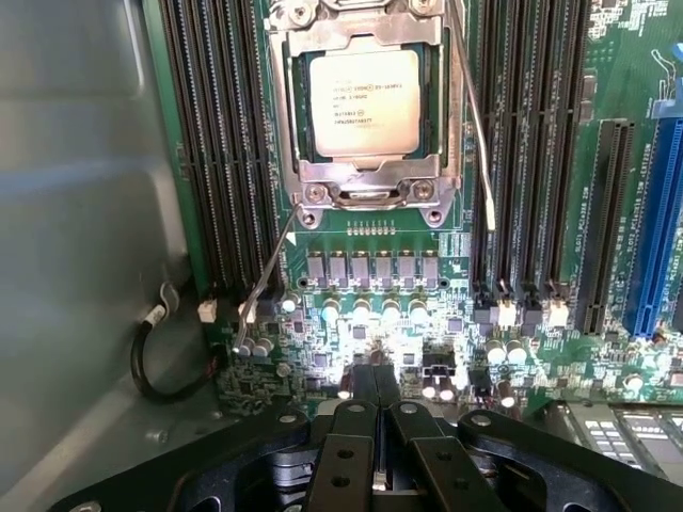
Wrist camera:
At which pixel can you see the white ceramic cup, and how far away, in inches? The camera can't see the white ceramic cup from here.
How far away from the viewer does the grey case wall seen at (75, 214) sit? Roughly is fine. 6 in
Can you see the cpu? Yes
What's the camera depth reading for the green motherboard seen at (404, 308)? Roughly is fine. 8 in
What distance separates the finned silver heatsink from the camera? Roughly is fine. I can't see the finned silver heatsink here.
